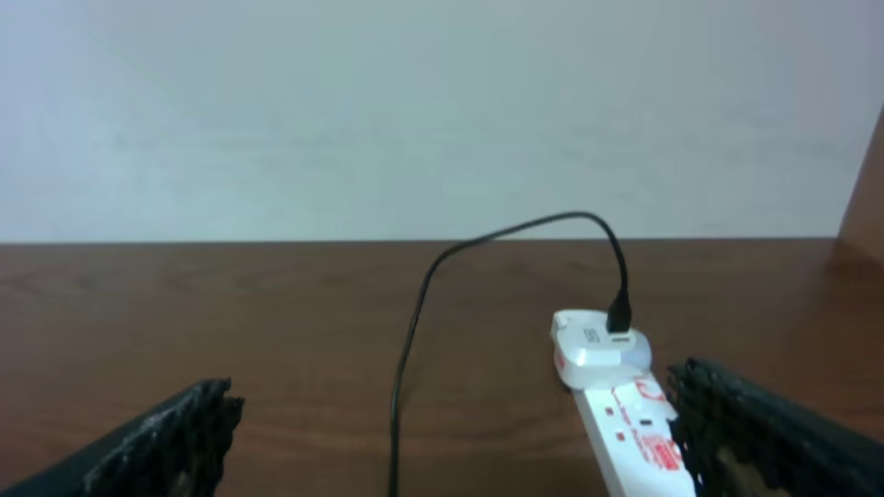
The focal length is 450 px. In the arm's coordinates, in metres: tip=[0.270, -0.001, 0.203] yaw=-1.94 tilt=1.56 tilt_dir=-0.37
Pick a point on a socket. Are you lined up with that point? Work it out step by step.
Socket: at (634, 416)
Spot straight below the gripper: below the image
Gap right in the image ~ 0.140 m
Gap up in the image ~ 0.169 m
Image right, in the arm's axes = (cos(yaw), sin(yaw)) = (cos(-1.94), sin(-1.94)) = (-0.361, -0.933)
Image up, in the arm's axes = (-sin(yaw), cos(yaw)) = (0.933, -0.361)
Move = gap right * image right + gap up * image up = 0.140 * (-0.361, -0.933) + 0.169 * (0.933, -0.361) = (0.107, -0.192) m
Goal = tip + move = (0.270, -0.001) + (0.107, -0.192) = (0.377, -0.193) m
Distance to move = sqrt(0.107**2 + (-0.192)**2) = 0.220 m
Lined up (within 0.02 m)? 0.220 >= 0.02, so no
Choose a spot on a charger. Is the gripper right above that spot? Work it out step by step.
Charger: at (412, 318)
Spot straight below the gripper: below the image
Gap right in the image ~ -0.029 m
Gap up in the image ~ 0.310 m
Image right, in the arm's axes = (cos(yaw), sin(yaw)) = (cos(-1.94), sin(-1.94)) = (-0.361, -0.933)
Image up, in the arm's axes = (-sin(yaw), cos(yaw)) = (0.933, -0.361)
Move = gap right * image right + gap up * image up = -0.029 * (-0.361, -0.933) + 0.310 * (0.933, -0.361) = (0.300, -0.085) m
Goal = tip + move = (0.270, -0.001) + (0.300, -0.085) = (0.570, -0.086) m
Distance to move = sqrt(0.300**2 + (-0.085)**2) = 0.312 m
Lined up (within 0.02 m)? 0.312 >= 0.02, so no
